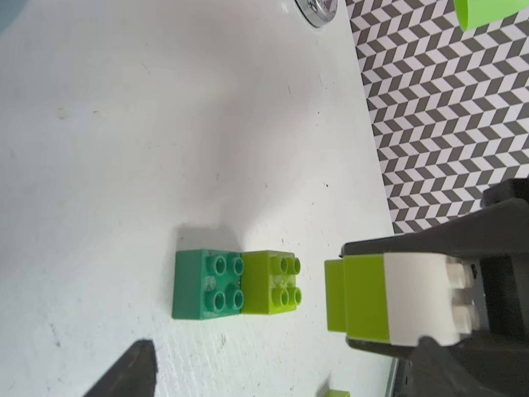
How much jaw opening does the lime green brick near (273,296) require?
0.033 m
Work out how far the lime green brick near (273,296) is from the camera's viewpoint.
0.192 m
